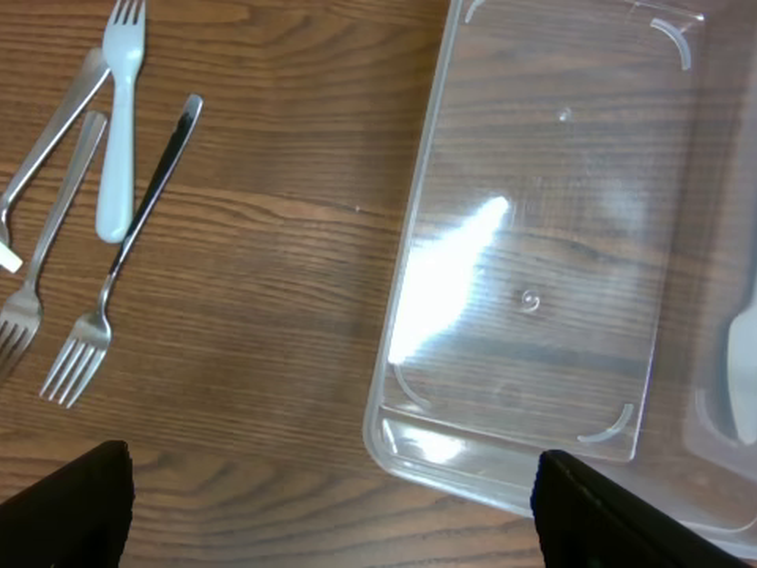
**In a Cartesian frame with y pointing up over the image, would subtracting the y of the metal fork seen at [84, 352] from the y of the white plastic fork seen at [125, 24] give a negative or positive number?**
positive

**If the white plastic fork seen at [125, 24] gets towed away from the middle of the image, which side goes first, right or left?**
left

